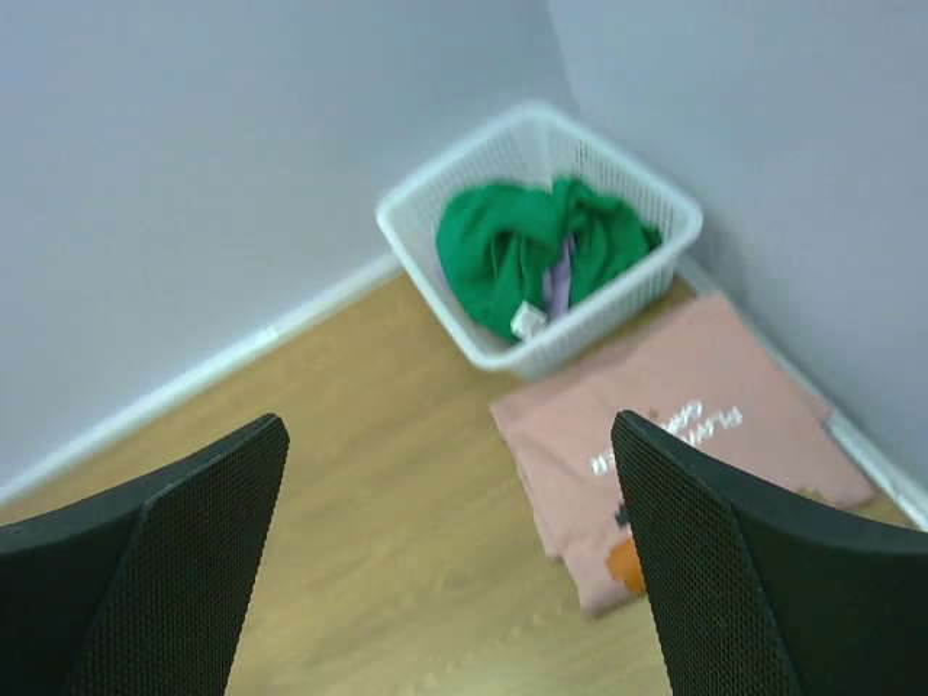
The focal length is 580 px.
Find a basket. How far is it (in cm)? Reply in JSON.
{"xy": [529, 145], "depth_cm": 74.5}
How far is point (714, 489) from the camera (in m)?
0.092
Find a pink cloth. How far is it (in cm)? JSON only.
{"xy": [693, 373], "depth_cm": 53.9}
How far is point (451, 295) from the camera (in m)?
0.651
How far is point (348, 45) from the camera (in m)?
0.621
